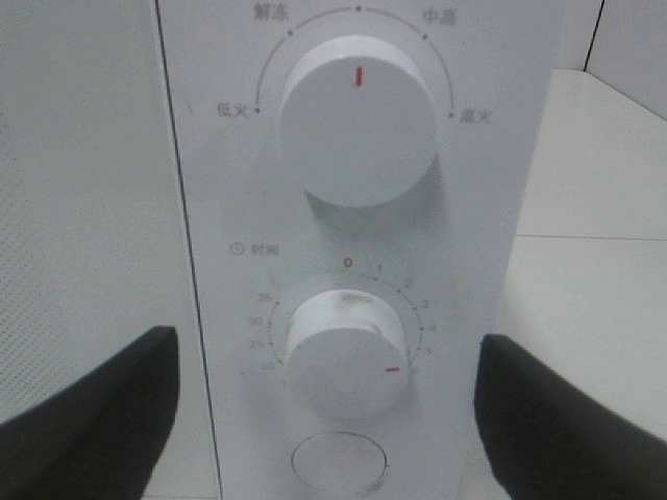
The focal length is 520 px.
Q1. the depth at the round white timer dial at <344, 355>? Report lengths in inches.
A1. 5.9 in.

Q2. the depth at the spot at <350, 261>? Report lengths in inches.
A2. 6.0 in.

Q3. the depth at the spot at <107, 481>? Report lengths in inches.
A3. 3.0 in.

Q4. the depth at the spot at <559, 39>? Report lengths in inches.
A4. 4.9 in.

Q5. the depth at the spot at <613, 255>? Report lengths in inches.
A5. 16.5 in.

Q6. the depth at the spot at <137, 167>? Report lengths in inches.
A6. 5.5 in.

